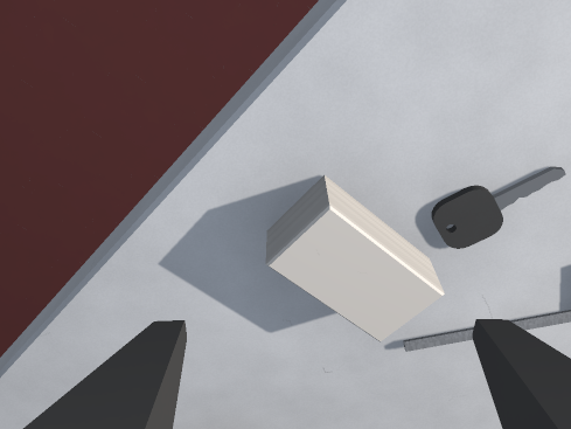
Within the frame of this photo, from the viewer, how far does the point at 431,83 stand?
6.32 inches

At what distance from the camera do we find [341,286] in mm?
177

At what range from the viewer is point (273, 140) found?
0.17m

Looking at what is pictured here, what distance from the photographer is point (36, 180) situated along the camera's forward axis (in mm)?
1098

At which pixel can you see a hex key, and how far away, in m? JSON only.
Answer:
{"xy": [524, 323], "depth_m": 0.215}

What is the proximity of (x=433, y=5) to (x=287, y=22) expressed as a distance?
833 mm

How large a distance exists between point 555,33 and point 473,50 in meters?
0.03

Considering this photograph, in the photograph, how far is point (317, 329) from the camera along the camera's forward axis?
0.22 m

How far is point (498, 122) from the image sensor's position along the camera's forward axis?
168 millimetres

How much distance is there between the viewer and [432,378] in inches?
9.37

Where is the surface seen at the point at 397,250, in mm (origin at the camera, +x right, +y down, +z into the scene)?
(40, 13, 176)

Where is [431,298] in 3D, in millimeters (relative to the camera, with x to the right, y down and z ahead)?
(53, 31, 181)

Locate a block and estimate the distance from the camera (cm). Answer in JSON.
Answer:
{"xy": [352, 261], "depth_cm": 17.1}

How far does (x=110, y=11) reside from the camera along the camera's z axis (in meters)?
0.91
